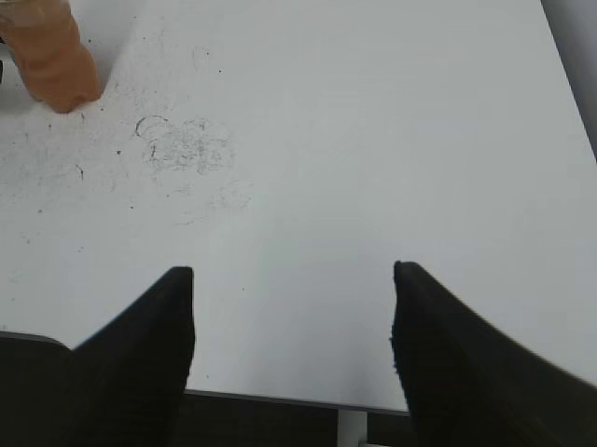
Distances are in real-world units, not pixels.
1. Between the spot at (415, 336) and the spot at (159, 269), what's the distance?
271 millimeters.
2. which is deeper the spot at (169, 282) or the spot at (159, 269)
The spot at (159, 269).
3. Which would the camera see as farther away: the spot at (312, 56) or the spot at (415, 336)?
The spot at (312, 56).
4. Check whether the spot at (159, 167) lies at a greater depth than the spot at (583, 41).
No.
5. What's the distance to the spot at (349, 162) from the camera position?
406 millimeters.
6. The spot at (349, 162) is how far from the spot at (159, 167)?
163 millimeters.
